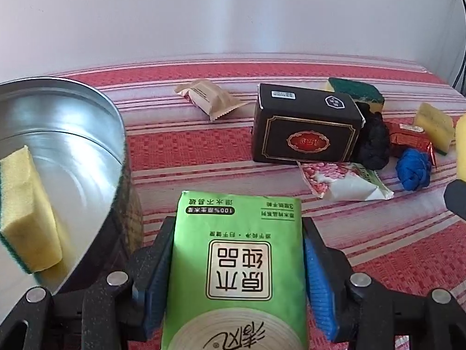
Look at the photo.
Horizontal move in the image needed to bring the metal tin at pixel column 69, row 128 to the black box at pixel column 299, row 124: right.
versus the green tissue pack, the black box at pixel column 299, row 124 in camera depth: farther
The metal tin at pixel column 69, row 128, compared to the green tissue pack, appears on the left side in the image.
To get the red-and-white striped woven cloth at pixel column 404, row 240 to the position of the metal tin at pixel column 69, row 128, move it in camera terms 31.5 cm to the left, 10.0 cm up and 4.3 cm forward.
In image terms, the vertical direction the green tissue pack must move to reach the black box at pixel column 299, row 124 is up.
